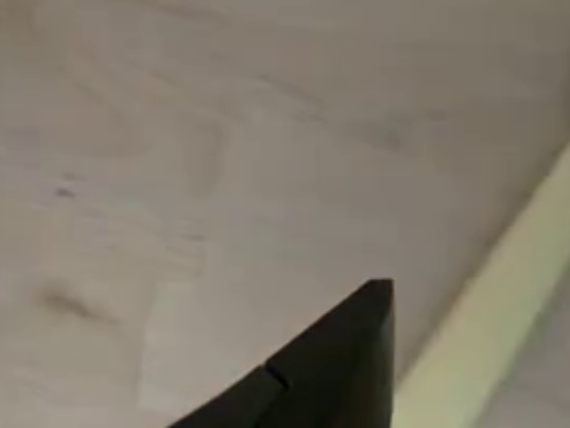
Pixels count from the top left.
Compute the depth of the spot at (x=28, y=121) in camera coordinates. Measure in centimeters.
16.7 centimeters.
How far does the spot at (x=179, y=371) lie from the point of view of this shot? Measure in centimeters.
18.9 centimeters.
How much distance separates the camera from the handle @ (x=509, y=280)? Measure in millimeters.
144 millimeters.
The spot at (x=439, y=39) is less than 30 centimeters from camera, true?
Yep.
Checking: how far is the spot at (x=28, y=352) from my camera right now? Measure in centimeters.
20.3 centimeters.
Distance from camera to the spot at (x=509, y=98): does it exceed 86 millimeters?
Yep.
